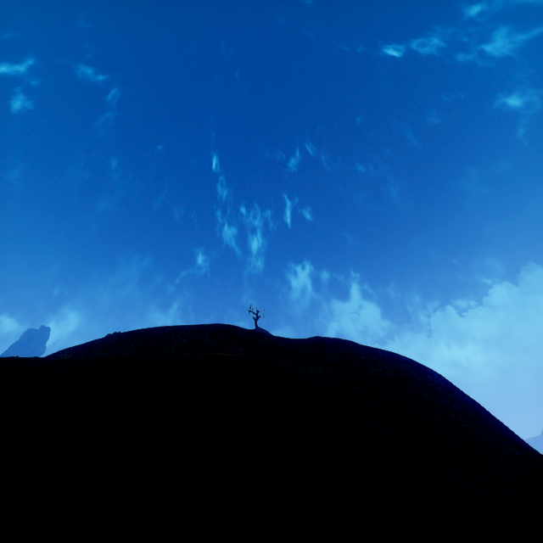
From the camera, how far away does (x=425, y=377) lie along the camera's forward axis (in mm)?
4922

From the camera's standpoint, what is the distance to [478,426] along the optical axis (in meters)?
3.94

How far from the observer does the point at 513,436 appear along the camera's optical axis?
162 inches

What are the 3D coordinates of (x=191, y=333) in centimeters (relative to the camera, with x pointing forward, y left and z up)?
(737, 218, -167)

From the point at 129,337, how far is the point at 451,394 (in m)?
6.97

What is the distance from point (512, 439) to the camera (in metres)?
3.98

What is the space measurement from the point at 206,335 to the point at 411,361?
16.0ft

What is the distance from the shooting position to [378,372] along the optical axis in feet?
16.3

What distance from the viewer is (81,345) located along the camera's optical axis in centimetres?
690

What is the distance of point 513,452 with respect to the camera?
3643 mm

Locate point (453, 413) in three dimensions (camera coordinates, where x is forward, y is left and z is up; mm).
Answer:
(4059, -2721, -2124)

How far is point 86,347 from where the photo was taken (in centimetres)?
660

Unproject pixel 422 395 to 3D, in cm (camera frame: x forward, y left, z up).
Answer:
(430, -238, -197)

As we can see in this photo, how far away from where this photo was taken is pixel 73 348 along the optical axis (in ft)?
22.8
